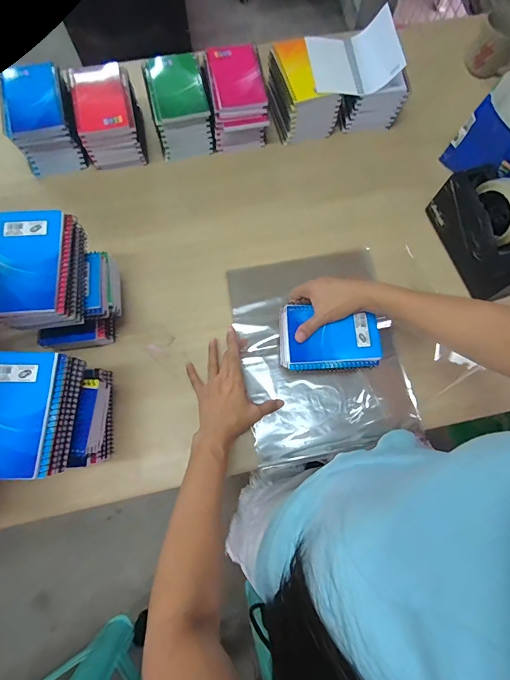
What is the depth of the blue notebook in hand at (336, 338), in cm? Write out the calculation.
Edges: (279, 337), (380, 338)
True size ≈ 14.4 cm
Size in pixels = √((380 - 279)² + (338 - 337)²) = 101 px
Focal length ≈ 350 px
Depth = focal length · true size / size in pixels = 350 · 14.4 / 101 = 49.9 cm
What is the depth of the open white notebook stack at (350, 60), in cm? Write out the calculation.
Edges: (356, 31), (388, 129)
True size ≈ 18.5 cm
Size in pixels = √((388 - 356)² + (129 - 31)²) = 103 px
Depth = focal length · true size / size in pixels = 350 · 18.5 / 103 = 62.9 cm
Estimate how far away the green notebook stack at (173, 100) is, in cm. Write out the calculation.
Edges: (167, 55), (189, 158)
True size ≈ 18.9 cm
Size in pixels = √((189 - 167)² + (158 - 55)²) = 105 px
Depth = focal length · true size / size in pixels = 350 · 18.9 / 105 = 63.0 cm
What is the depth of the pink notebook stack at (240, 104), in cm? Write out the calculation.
Edges: (231, 46), (245, 149)
True size ≈ 18.9 cm
Size in pixels = √((245 - 231)² + (149 - 46)²) = 104 px
Depth = focal length · true size / size in pixels = 350 · 18.9 / 104 = 63.6 cm
